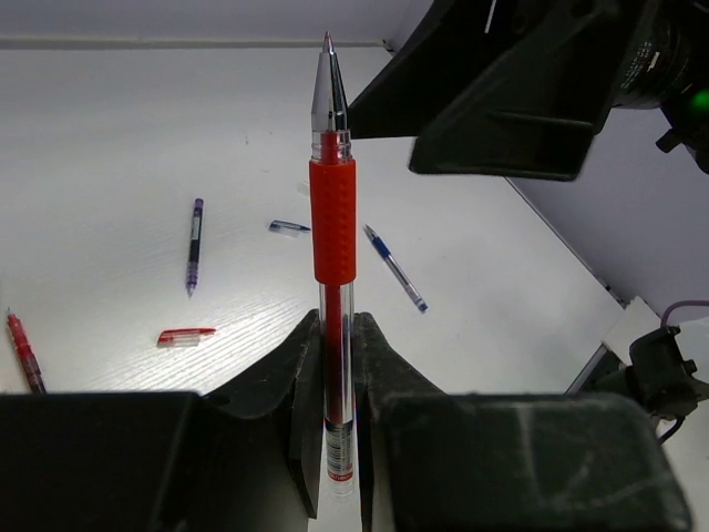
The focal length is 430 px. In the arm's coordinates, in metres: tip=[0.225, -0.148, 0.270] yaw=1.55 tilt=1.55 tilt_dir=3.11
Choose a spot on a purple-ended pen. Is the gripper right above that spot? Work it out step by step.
Purple-ended pen: at (193, 263)
Spot straight below the gripper: (214, 480)
Error right in the picture: about -0.060 m
Error up in the picture: about 0.194 m
Picture right, in the arm's axes = (cos(yaw), sin(yaw)) = (cos(1.55), sin(1.55)) = (0.021, 1.000)
Picture up, in the arm's axes = (-sin(yaw), cos(yaw)) = (-1.000, 0.021)
Move = error right * picture right + error up * picture up = -0.060 * (0.021, 1.000) + 0.194 * (-1.000, 0.021) = (-0.195, -0.056) m
New position = tip + move = (0.225, -0.148) + (-0.195, -0.056) = (0.030, -0.204) m
Distance to move = sqrt((-0.195)^2 + (-0.056)^2) = 0.203 m
Lined up (within 0.02 m)? 0.203 >= 0.02, so no
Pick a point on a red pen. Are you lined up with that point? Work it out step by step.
Red pen: at (28, 362)
Spot straight below the gripper: (214, 480)
Error right in the picture: about -0.153 m
Error up in the picture: about 0.067 m
Picture right, in the arm's axes = (cos(yaw), sin(yaw)) = (cos(1.55), sin(1.55)) = (0.021, 1.000)
Picture up, in the arm's axes = (-sin(yaw), cos(yaw)) = (-1.000, 0.021)
Move = error right * picture right + error up * picture up = -0.153 * (0.021, 1.000) + 0.067 * (-1.000, 0.021) = (-0.070, -0.152) m
New position = tip + move = (0.225, -0.148) + (-0.070, -0.152) = (0.155, -0.300) m
Distance to move = sqrt((-0.070)^2 + (-0.152)^2) = 0.167 m
Lined up (within 0.02 m)? 0.167 >= 0.02, so no
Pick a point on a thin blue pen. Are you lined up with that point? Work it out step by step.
Thin blue pen: at (378, 243)
Spot straight below the gripper: (214, 480)
Error right in the picture: about 0.152 m
Error up in the picture: about 0.298 m
Picture right, in the arm's axes = (cos(yaw), sin(yaw)) = (cos(1.55), sin(1.55)) = (0.021, 1.000)
Picture up, in the arm's axes = (-sin(yaw), cos(yaw)) = (-1.000, 0.021)
Move = error right * picture right + error up * picture up = 0.152 * (0.021, 1.000) + 0.298 * (-1.000, 0.021) = (-0.295, 0.158) m
New position = tip + move = (0.225, -0.148) + (-0.295, 0.158) = (-0.070, 0.010) m
Distance to move = sqrt((-0.295)^2 + 0.158^2) = 0.335 m
Lined up (within 0.02 m)? 0.335 >= 0.02, so no
